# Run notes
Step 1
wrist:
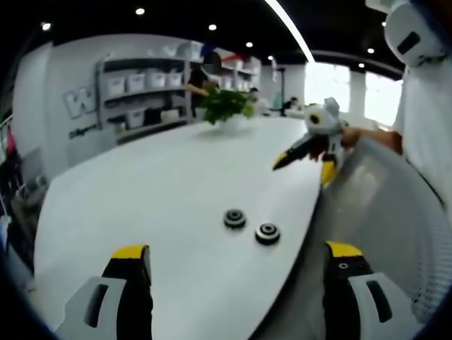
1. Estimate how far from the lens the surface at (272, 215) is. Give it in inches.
Depth: 12.0 in.
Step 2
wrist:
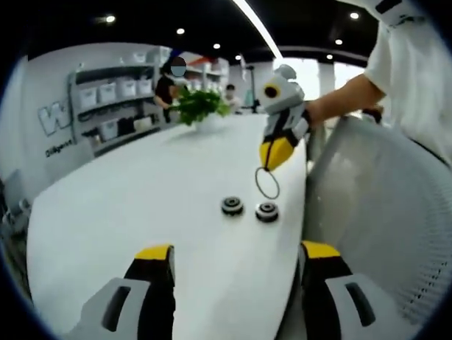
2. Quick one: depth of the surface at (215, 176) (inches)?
16.7 in, roughly.
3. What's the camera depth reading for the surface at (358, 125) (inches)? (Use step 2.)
Its depth is about 8.9 in.
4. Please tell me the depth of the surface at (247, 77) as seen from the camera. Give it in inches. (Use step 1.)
Its depth is about 147.2 in.
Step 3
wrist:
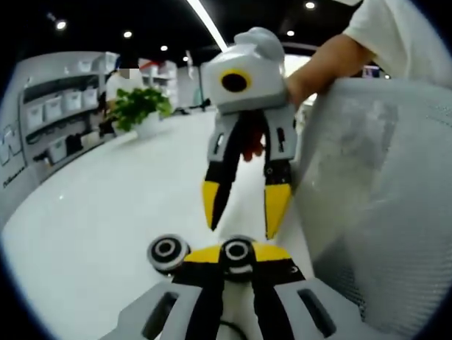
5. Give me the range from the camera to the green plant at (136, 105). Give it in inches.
24.6 in or so.
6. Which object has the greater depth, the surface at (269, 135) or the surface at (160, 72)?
It's the surface at (160, 72).
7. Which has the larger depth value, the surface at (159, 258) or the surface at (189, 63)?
The surface at (189, 63), by depth.
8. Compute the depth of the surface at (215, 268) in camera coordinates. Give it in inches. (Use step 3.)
Approximately 2.9 in.
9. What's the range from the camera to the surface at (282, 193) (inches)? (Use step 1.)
Approximately 14.7 in.
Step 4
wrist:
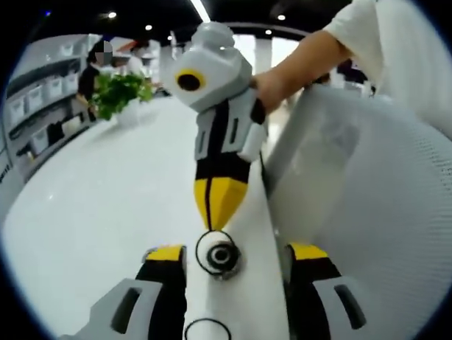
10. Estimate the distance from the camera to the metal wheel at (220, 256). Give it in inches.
I'd say 5.7 in.
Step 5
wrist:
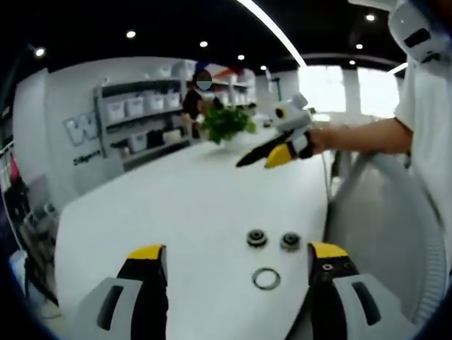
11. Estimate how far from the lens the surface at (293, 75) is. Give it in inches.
Roughly 163.2 in from the viewpoint.
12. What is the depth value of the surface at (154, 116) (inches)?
Estimated at 100.1 in.
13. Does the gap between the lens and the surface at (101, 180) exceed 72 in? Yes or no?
no
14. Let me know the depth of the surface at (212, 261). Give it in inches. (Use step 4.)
About 5.5 in.
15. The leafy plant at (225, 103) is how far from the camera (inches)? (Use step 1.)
Estimated at 33.5 in.
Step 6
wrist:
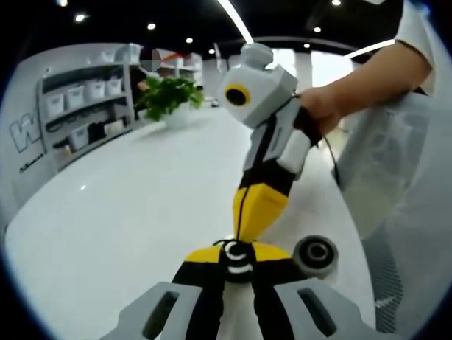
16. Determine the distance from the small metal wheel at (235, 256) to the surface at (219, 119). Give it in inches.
About 31.0 in apart.
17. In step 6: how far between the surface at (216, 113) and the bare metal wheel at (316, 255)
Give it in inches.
Straight line: 44.3 in.
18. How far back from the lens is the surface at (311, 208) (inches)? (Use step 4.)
That's 7.0 in.
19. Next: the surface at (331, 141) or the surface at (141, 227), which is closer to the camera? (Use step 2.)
The surface at (141, 227).
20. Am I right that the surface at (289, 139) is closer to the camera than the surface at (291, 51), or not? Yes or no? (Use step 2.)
yes
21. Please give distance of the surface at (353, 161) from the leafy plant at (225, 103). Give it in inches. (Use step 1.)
They're about 29.5 in apart.
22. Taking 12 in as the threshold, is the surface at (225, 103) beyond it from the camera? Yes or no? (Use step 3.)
no
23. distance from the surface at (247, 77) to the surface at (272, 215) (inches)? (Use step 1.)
I get 171.0 in.
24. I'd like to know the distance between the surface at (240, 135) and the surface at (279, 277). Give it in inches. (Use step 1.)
Looks like 32.4 in.
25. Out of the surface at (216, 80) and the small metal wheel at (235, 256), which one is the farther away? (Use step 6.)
The surface at (216, 80) is deeper.
